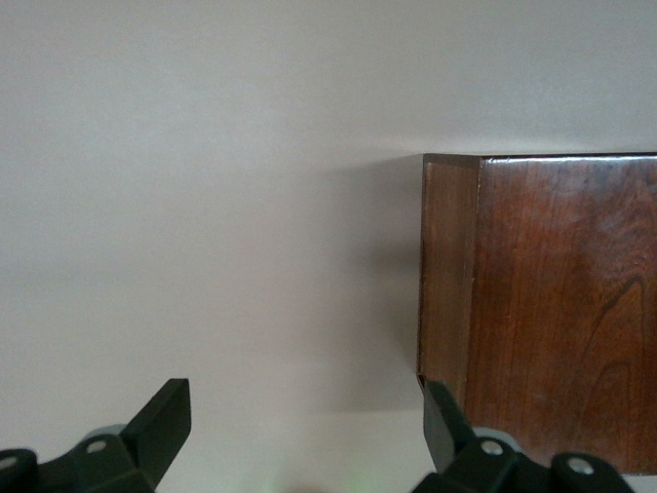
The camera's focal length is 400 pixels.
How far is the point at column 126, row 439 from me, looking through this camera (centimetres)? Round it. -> Somewhere near 11cm.
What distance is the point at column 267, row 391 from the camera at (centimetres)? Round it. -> Estimated at 64cm.
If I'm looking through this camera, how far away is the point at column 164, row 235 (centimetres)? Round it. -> Its depth is about 58cm.
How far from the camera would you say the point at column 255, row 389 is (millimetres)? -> Maybe 637mm.
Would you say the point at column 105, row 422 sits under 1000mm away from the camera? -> Yes.
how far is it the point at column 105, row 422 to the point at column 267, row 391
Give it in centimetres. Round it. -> Roughly 27cm.
